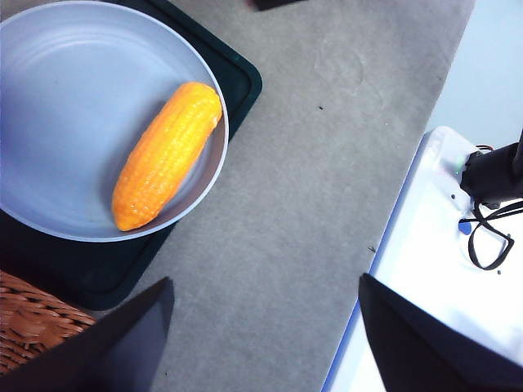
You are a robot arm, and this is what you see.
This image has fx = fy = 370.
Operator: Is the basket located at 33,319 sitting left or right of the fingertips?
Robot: Left.
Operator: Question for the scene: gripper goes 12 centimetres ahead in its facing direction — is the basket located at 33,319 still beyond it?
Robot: No.
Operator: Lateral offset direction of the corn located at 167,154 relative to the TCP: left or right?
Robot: Left.
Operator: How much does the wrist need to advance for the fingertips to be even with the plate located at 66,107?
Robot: Roughly 0.215 metres.
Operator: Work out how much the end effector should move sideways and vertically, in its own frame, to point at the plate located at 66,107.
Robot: Left: 0.170 metres / up: 0.031 metres.
